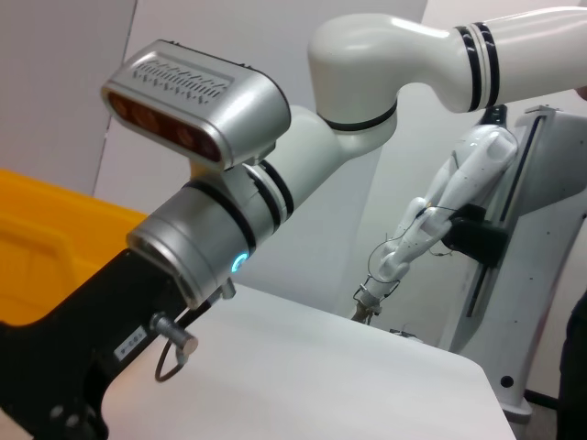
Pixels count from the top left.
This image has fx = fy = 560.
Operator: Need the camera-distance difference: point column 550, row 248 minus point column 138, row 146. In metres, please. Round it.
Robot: about 1.00 metres
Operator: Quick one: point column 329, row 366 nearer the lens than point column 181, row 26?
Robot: yes
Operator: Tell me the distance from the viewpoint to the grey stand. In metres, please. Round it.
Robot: about 1.86 metres
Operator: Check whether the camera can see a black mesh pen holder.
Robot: no
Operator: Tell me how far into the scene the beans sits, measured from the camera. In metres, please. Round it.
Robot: I can't find the beans in this picture.
